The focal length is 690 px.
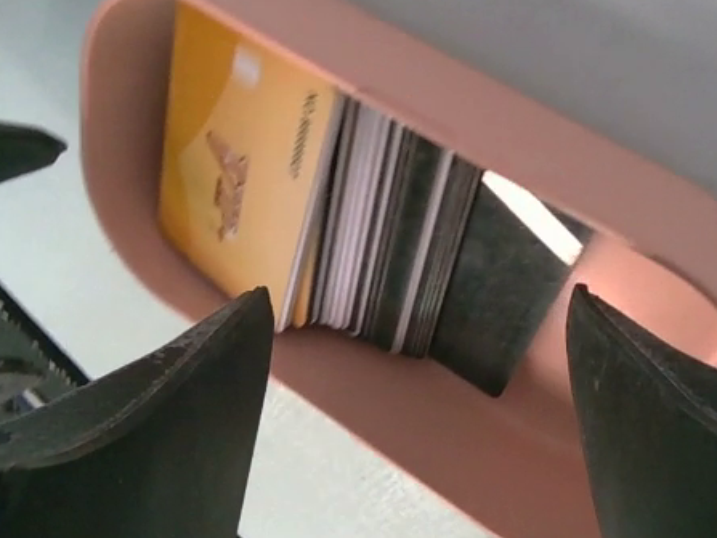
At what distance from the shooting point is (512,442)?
0.199m

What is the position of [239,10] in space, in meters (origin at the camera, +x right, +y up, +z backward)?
(-0.026, 0.058, -0.155)

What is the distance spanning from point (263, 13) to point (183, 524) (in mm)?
110

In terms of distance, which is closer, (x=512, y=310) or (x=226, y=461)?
(x=226, y=461)

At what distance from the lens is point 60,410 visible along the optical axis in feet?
0.294

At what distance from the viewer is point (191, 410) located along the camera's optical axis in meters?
0.101

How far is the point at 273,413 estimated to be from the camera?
299mm

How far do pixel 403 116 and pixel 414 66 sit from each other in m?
0.023

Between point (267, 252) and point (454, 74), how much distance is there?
0.237 ft

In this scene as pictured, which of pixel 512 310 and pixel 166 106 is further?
pixel 166 106

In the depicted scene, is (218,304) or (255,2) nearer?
(255,2)

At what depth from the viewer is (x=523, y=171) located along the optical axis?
0.136 metres

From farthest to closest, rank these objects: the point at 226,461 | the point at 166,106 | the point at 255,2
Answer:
the point at 166,106, the point at 255,2, the point at 226,461

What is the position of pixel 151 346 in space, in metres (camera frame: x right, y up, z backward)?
(-0.093, -0.034, -0.327)

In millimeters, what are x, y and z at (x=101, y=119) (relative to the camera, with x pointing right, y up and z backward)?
(-72, 43, -201)

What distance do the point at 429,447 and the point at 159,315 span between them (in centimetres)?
15.7

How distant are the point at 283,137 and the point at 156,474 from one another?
10.1 cm

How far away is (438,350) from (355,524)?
131 mm

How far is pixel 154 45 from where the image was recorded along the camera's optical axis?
0.627 ft

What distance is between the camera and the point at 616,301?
176mm

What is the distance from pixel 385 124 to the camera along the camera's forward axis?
0.540ft

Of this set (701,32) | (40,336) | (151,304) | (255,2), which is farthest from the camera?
(40,336)

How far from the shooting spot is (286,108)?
166 mm
